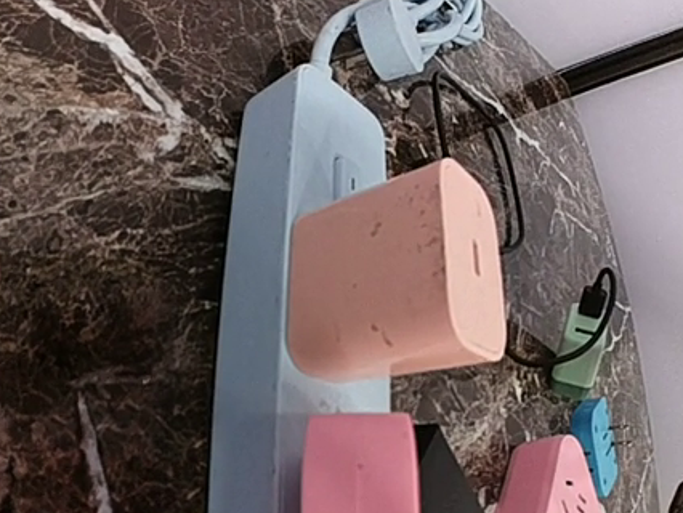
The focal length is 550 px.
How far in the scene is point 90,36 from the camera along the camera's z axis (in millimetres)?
137

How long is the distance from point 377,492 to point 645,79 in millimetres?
764

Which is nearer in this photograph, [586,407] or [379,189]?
[379,189]

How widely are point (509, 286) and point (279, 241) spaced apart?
20.7 centimetres

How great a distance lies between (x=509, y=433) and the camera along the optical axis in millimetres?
260

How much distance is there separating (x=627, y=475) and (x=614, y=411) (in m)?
0.068

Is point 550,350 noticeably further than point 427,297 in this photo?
Yes

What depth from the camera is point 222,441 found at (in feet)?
0.412

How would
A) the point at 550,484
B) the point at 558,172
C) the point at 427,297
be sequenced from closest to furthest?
1. the point at 427,297
2. the point at 550,484
3. the point at 558,172

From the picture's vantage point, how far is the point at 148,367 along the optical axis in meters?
0.126

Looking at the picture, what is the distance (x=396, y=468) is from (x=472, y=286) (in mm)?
45

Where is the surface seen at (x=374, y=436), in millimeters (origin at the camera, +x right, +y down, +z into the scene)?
(5, 26, 77)

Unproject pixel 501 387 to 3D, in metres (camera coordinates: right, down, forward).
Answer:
(0.081, 0.066, 0.267)

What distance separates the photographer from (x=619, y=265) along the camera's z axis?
1.973 feet

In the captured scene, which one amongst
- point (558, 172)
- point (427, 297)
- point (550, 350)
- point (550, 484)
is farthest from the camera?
point (558, 172)

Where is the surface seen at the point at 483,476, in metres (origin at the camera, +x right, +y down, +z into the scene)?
(0.065, 0.100, 0.231)

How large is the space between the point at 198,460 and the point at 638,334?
66.5 cm

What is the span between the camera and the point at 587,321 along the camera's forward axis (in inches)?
11.95

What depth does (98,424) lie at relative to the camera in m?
0.112

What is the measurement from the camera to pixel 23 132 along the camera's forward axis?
0.378ft

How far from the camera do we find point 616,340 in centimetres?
49.3

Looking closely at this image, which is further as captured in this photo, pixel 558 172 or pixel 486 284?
pixel 558 172
